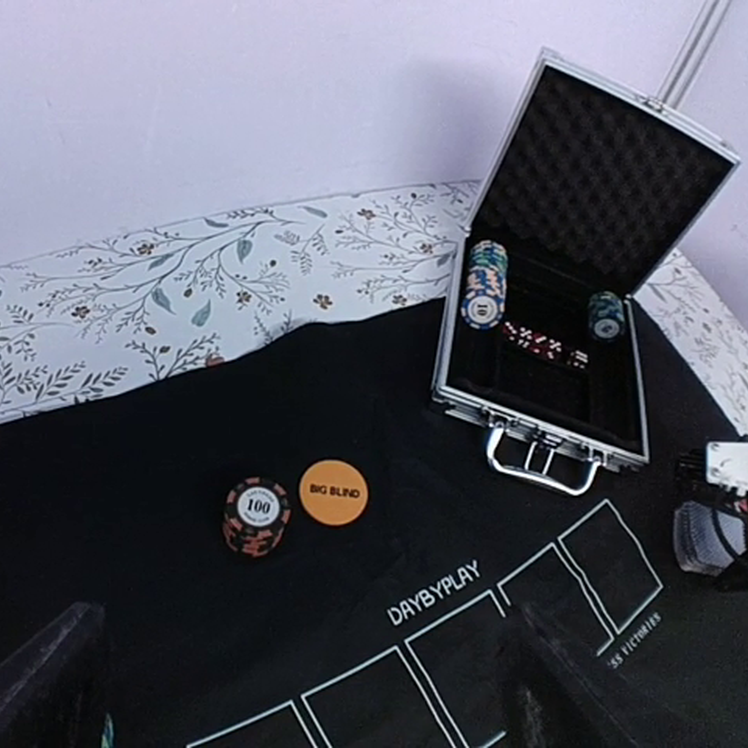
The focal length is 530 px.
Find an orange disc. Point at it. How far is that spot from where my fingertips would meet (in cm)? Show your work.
Where the fingertips would meet: pixel (303, 636), depth ≈ 9.4 cm
Orange disc: pixel (332, 486), depth ≈ 36.7 cm
Ahead = object depth − fingertip depth = 36.7 − 9.4 = 27.3 cm
Right of the fingertips ≈ 2.1 cm
Down from the fingertips ≈ 3.2 cm
Distance = √(ahead² + right² + down²) = √(27.3² + 2.1² + 3.2²) = 27.6 cm
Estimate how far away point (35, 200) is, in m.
0.41
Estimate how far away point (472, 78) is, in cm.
50.2
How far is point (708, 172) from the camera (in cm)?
35.2
